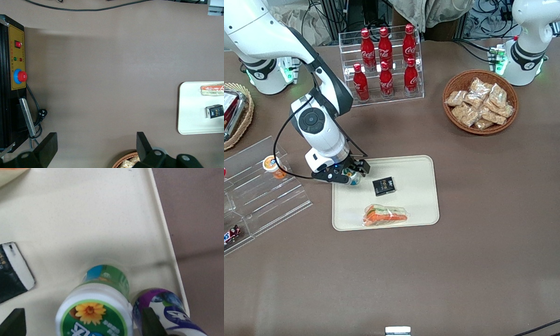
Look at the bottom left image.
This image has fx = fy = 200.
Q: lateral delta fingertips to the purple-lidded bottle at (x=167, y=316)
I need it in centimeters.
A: Right by 6.2cm.
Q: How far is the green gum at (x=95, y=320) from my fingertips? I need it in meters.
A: Around 0.021m.
